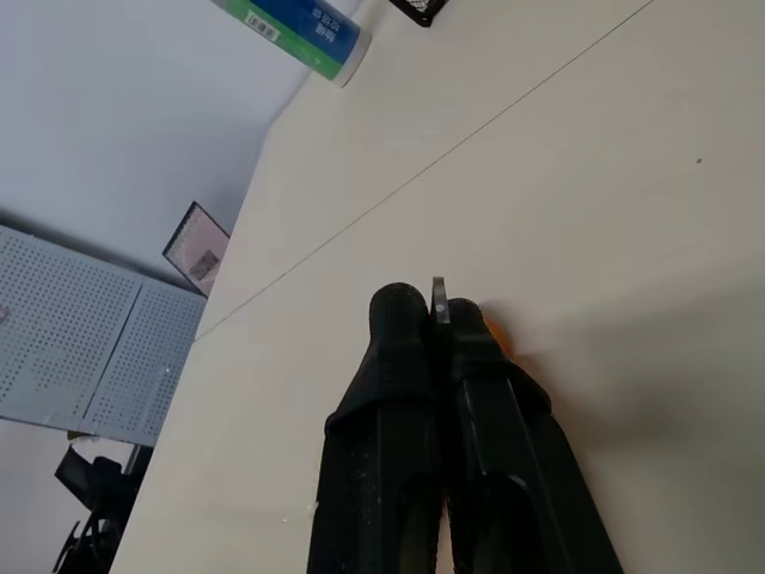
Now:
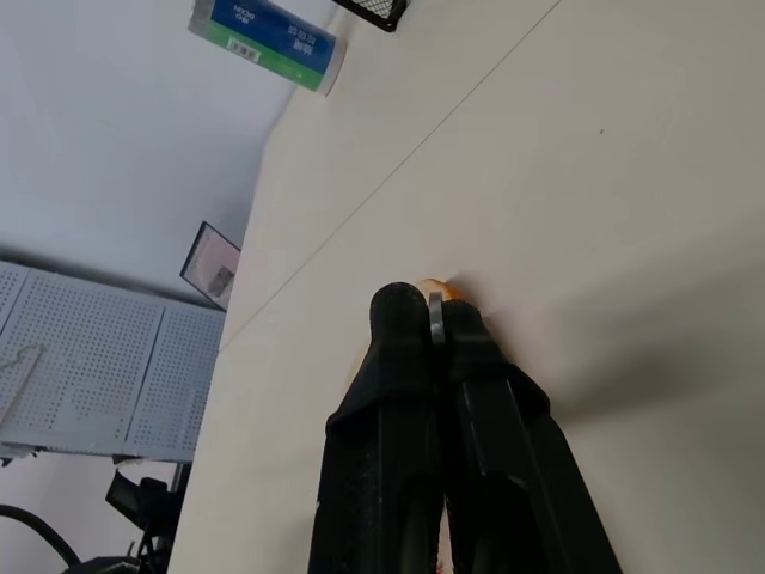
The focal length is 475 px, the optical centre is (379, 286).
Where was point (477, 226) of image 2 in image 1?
[518, 251]
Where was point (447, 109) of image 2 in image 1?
[487, 116]
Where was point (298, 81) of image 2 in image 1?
[314, 68]
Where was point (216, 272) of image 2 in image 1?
[201, 255]
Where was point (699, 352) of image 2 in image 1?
out of view
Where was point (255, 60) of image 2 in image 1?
[272, 39]
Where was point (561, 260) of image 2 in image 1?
[629, 306]
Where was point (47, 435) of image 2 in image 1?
[2, 404]
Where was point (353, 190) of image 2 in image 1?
[365, 190]
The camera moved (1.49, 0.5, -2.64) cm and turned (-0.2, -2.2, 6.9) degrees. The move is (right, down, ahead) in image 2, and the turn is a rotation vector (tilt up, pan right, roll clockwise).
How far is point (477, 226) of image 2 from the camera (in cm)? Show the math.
In image 1: (518, 251)
Lens distortion: small
With the camera's turn undone = (518, 251) rotated by (0.2, 2.2, -6.9) degrees = (533, 231)
Parallax in x = 533 - 477 = 56 px
Pixels from centre = 533 - 379 = 154 px
Depth = (focal length * move right - pixels from centre * move ahead) / parallax = (475 * 1.49 - 154 * (-2.64)) / 56 = (707.75 - (-406.56)) / 56 = 1114.31 / 56 = 19.9 cm
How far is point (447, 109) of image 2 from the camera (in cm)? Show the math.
In image 1: (487, 116)
Lens distortion: small
With the camera's turn undone = (487, 116) rotated by (0.2, 2.2, -6.9) degrees = (485, 100)
Parallax in x = 485 - 447 = 38 px
Pixels from centre = 485 - 379 = 106 px
Depth = (focal length * move right - pixels from centre * move ahead) / parallax = (475 * 1.49 - 106 * (-2.64)) / 38 = (707.75 - (-279.84)) / 38 = 987.59 / 38 = 26.0 cm
